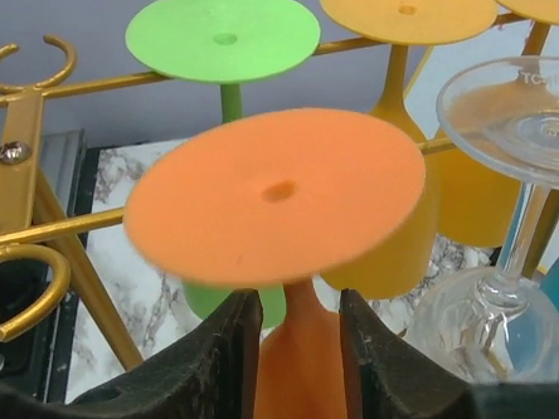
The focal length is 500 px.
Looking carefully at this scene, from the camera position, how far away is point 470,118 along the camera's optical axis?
0.451 ft

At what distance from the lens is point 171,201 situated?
122 mm

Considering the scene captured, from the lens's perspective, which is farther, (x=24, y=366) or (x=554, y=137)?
(x=24, y=366)

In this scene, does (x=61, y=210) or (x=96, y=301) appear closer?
(x=61, y=210)

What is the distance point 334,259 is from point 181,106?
2.259ft

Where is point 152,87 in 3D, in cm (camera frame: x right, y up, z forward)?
(-17.8, 17.2, 72.4)

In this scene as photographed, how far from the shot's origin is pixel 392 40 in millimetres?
186

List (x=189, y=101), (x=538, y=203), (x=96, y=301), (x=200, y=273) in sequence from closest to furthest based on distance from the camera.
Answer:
(x=200, y=273) → (x=538, y=203) → (x=96, y=301) → (x=189, y=101)

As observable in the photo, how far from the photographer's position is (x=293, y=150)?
137 millimetres

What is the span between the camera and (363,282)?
0.291 meters

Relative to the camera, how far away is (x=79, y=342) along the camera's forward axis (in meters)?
0.493

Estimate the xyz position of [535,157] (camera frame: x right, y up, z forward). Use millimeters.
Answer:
(66, 13, 123)

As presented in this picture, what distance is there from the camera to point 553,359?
0.189 m

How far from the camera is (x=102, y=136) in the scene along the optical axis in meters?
0.764

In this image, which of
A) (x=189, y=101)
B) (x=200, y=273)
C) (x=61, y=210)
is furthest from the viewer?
(x=189, y=101)

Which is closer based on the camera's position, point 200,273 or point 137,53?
point 200,273

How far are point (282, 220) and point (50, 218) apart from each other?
9.6 cm

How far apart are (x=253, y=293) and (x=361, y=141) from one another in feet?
0.173

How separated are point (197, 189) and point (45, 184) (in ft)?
0.230

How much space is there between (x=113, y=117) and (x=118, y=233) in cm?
22.5

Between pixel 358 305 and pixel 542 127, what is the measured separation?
0.073 m

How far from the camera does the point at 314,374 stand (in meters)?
0.151

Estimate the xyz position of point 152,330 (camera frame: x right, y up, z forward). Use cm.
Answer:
(-12.5, -12.1, 49.5)
